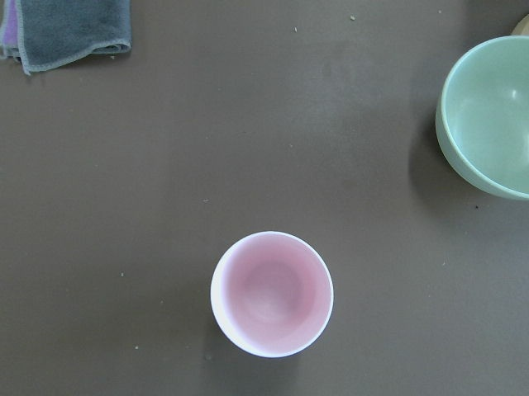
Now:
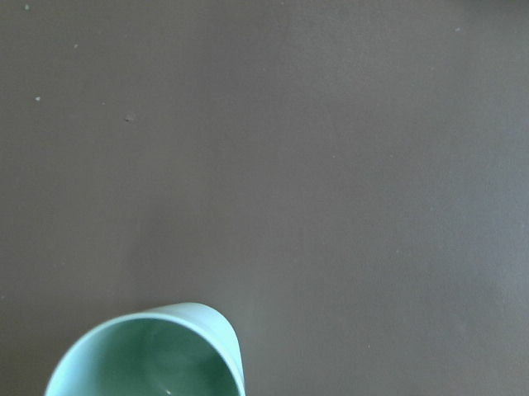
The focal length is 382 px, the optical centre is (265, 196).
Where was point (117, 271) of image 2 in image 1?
out of view
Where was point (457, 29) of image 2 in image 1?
[443, 262]
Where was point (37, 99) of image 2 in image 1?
[136, 347]
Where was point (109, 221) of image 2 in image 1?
out of view
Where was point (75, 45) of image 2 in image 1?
[161, 301]
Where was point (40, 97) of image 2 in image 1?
[138, 345]
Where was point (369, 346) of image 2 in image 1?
out of view
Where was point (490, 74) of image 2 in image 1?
[472, 296]
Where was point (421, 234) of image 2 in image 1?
out of view
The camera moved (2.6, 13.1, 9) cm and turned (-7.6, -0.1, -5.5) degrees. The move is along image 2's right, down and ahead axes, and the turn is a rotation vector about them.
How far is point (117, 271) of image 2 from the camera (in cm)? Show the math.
Same point in image 1: out of view, so can't triangulate
Depth ≈ 22.7 cm
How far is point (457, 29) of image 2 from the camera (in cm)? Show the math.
Same point in image 1: (443, 262)
Lens distortion: small
Corrected for the turn = (443, 262) rotated by (7.6, 0.1, 5.5) degrees = (436, 227)
Disparity in y = 227 − 29 = 198 px
Pixels from centre = 227 − 196 = 31 px
Depth = (focal length × move down − pixels from centre × move ahead) / disparity = (382 × 13.1 − 31 × 9) / 198 = (5004.2 − 279) / 198 = 4725.2 / 198 = 23.9 cm
